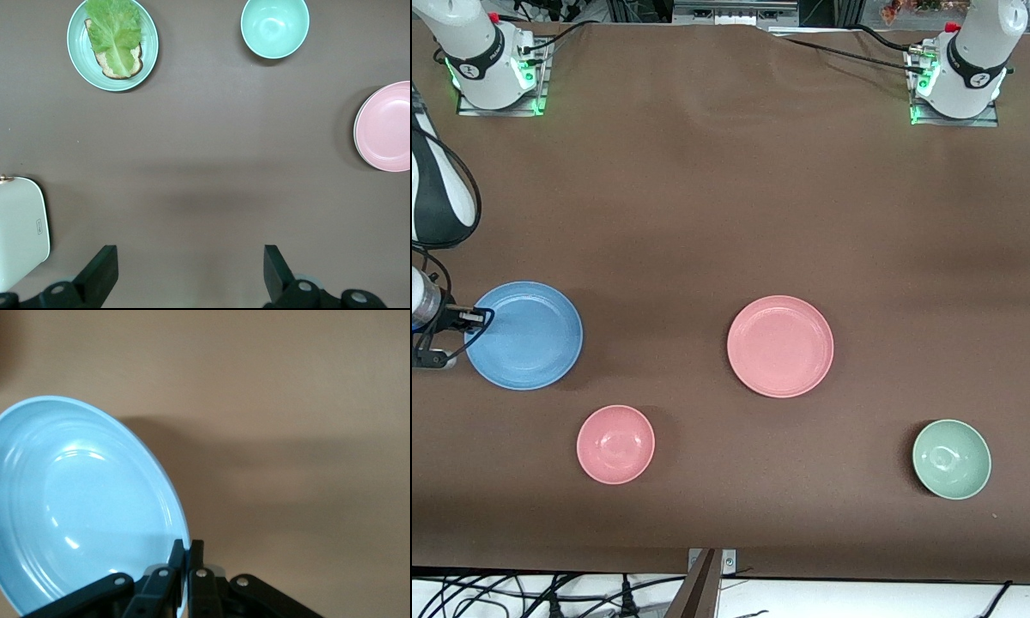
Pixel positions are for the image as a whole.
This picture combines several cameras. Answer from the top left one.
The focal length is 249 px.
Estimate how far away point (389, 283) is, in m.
0.63
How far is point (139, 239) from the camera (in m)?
0.64
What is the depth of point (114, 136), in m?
0.59
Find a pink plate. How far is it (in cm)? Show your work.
Location: (386, 126)
Edges: (381, 88), (381, 169)
Size in pixels = 169 - 88 = 81 px
Physical size: about 18.0 cm
Depth = focal length * physical size / size in pixels = 249 * 18.0 / 81 = 55.3 cm
